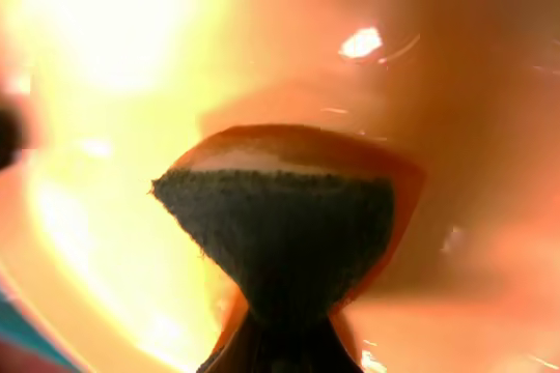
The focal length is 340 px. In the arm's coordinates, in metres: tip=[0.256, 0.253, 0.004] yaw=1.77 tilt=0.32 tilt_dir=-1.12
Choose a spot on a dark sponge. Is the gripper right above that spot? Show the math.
Dark sponge: at (290, 228)
Going straight down, the gripper lands at: (297, 274)
Offset right in the image ≈ 0.002 m
Offset up in the image ≈ 0.029 m
Image right, in the arm's axes = (cos(yaw), sin(yaw)) = (cos(1.77), sin(1.77)) = (-0.198, 0.980)
Image up, in the arm's axes = (-sin(yaw), cos(yaw)) = (-0.980, -0.198)
Move = offset right × image right + offset up × image up = 0.002 × (-0.198, 0.980) + 0.029 × (-0.980, -0.198) = (-0.029, -0.004) m
Target = tip + move = (0.256, 0.253) + (-0.029, -0.004) = (0.227, 0.249) m
Distance to move = √((-0.029)² + (-0.004)²) = 0.029 m
Lined up (within 0.02 m)? 0.029 ≥ 0.02, so no
